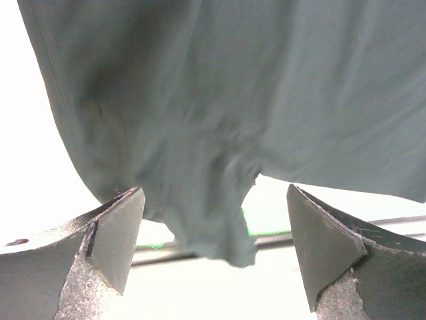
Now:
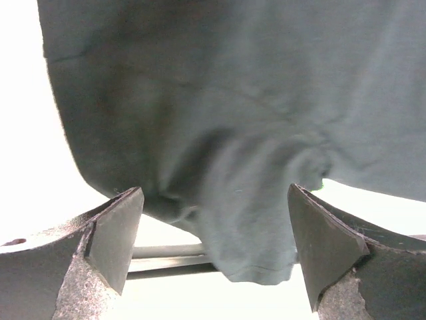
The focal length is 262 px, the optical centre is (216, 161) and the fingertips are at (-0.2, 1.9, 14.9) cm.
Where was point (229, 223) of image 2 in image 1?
[192, 218]
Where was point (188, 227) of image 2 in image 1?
[159, 222]
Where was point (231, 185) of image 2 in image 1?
[187, 186]
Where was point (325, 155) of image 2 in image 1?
[256, 159]
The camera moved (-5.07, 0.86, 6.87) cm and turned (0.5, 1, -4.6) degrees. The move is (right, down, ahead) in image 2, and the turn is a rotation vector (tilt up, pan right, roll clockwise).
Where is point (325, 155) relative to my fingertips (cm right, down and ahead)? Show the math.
Same point in image 1: (256, 159)
Lens distortion: small
Corrected for the turn = (256, 159) rotated by (-0.5, -1, 4.6) degrees = (251, 164)
Disparity in x = 251 - 325 = -74 px
Pixels from centre = 251 - 216 = 35 px
Depth = (focal length · move right - pixels from centre · move ahead) / disparity = (262 · (-5.07) - 35 · 6.87) / (-74) = (-1328.34 - 240.45) / (-74) = -1568.79 / (-74) = 21.2 cm
Right of the camera = (x - centre x) · depth / focal length = (325 - 216) · 21.2 / 262 = 8.8 cm
Down from the camera = (y - centre y) · depth / focal length = (155 - 161) · 21.2 / 262 = -0.5 cm
From the fingertips = (right, down, depth) - fingertips = (8.8, -0.5, 21.2) - (-0.2, 1.9, 14.9) = (9.0, -2.4, 6.3) cm
Between the fingers? no
